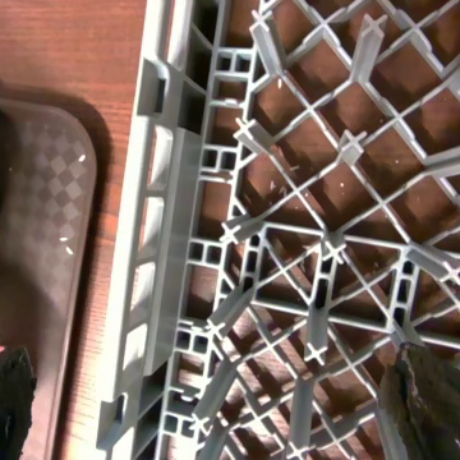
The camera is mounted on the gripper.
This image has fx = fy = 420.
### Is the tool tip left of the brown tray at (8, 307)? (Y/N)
N

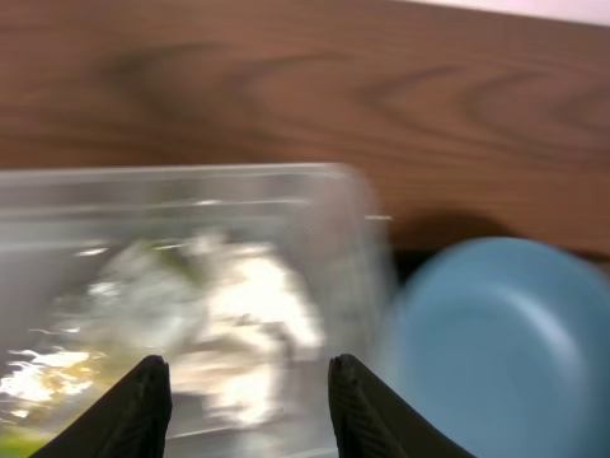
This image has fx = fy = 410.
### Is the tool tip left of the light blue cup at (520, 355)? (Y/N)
Y

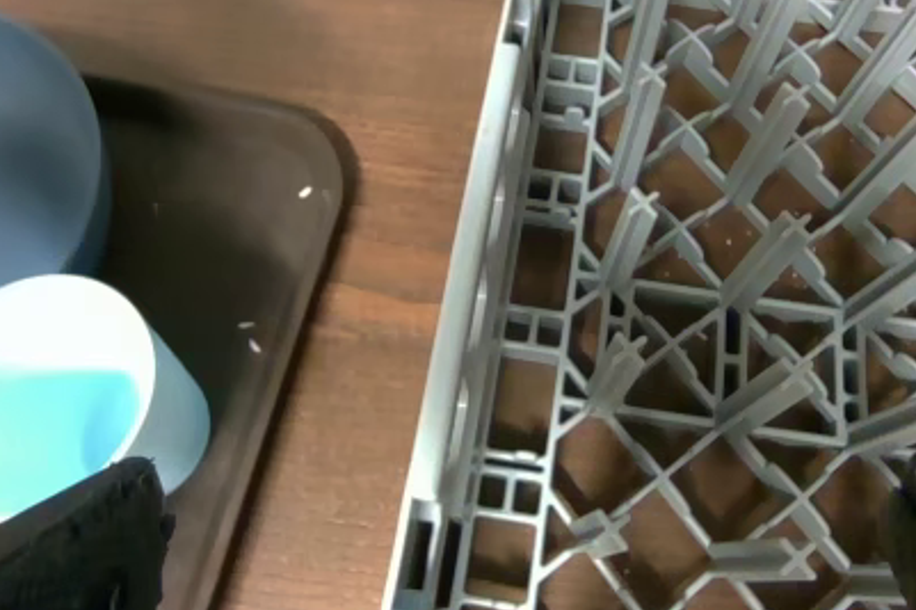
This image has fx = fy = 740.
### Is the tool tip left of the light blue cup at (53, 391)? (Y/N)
N

